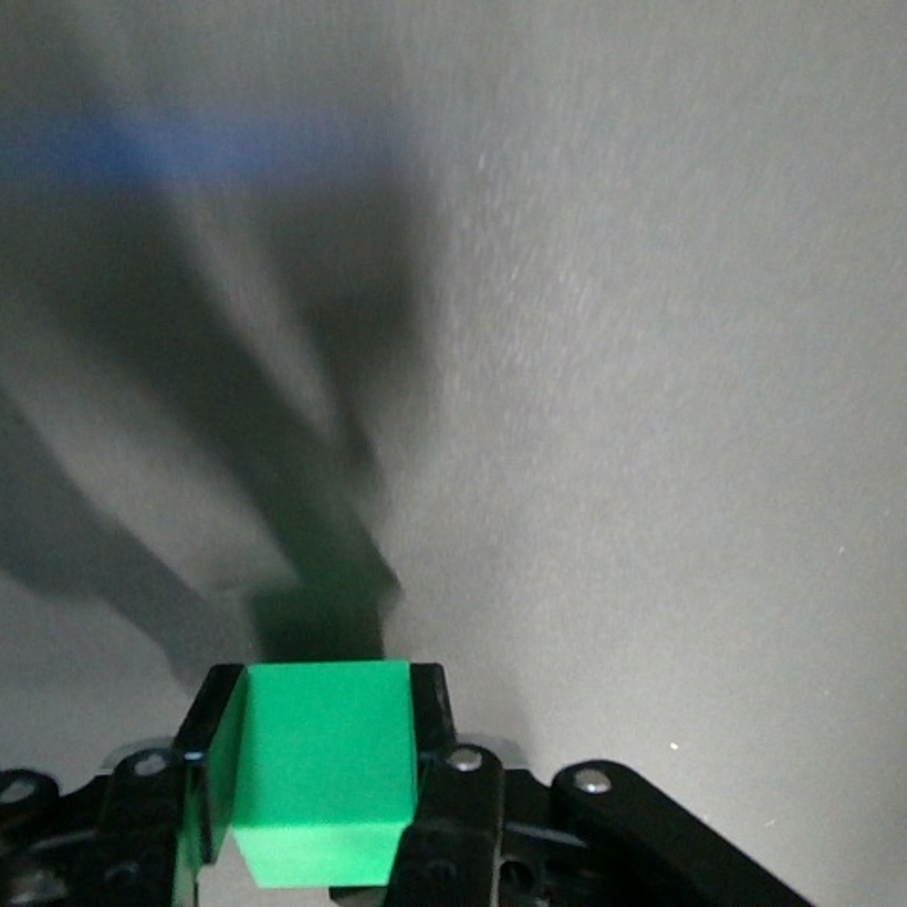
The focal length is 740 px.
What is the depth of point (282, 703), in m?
0.144
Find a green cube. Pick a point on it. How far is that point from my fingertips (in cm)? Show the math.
Where the fingertips would meet: at (328, 738), depth ≈ 16.4 cm
Green cube: at (327, 788), depth ≈ 12.9 cm
Ahead = object depth - fingertip depth = 12.9 - 16.4 = -3.5 cm
Right of the fingertips ≈ 0.2 cm
Down from the fingertips ≈ -0.4 cm
Total distance = sqrt(ahead^2 + right^2 + down^2) = sqrt((-3.5)^2 + 0.2^2 + (-0.4)^2) = 3.5 cm
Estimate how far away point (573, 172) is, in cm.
10.8
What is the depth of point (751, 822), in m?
0.291
